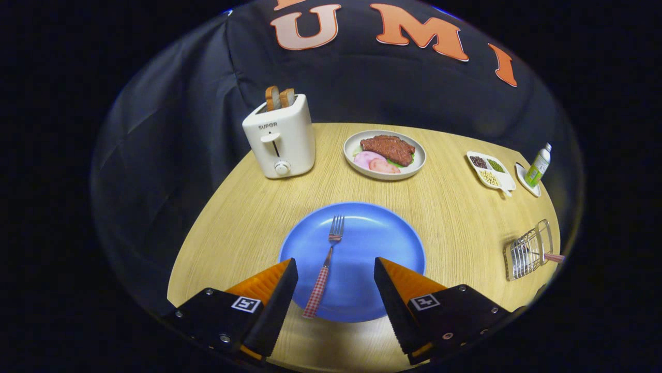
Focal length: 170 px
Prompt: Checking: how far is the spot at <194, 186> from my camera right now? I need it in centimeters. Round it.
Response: About 59 centimeters from the camera.

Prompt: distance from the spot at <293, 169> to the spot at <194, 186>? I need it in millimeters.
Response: 607 millimeters or so.

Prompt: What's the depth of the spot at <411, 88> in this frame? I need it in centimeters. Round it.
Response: 47 centimeters from the camera.

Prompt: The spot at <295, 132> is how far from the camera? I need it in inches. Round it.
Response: Somewhere near 12 inches.

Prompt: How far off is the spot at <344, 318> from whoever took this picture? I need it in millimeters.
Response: Somewhere near 157 millimeters.

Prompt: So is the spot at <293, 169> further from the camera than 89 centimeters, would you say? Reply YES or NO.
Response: NO.

